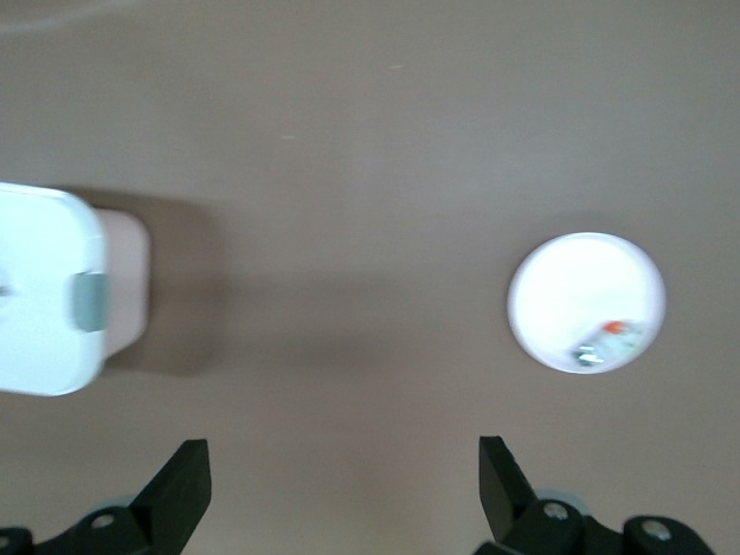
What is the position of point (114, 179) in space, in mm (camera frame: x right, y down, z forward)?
(-364, -140, 652)

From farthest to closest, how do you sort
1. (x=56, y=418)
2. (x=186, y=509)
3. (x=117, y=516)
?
(x=56, y=418) > (x=186, y=509) > (x=117, y=516)

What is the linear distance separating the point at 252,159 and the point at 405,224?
22.6cm

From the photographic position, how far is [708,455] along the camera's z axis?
1.993ft

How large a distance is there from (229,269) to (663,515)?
69.8 centimetres

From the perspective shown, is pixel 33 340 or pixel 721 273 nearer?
pixel 33 340

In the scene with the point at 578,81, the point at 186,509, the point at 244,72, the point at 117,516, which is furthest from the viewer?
the point at 244,72

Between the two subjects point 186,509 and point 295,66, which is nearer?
point 186,509

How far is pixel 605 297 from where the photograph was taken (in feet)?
1.940

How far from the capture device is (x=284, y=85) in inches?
23.96

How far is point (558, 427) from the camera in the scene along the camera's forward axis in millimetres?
626

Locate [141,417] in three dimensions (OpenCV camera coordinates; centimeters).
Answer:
(-34.8, 21.3, 69.4)

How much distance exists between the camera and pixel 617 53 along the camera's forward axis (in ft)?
1.833

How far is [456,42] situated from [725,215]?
404mm

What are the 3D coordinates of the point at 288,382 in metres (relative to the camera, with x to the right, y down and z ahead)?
(-0.118, 0.152, 0.661)

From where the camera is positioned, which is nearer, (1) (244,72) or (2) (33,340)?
(2) (33,340)

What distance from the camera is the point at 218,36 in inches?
24.00

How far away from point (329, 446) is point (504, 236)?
38.9 centimetres

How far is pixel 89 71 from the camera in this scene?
635 millimetres

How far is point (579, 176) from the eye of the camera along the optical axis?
582 millimetres

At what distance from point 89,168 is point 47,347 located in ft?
0.896

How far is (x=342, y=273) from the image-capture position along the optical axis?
0.632 metres

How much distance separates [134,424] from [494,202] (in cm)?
62.2
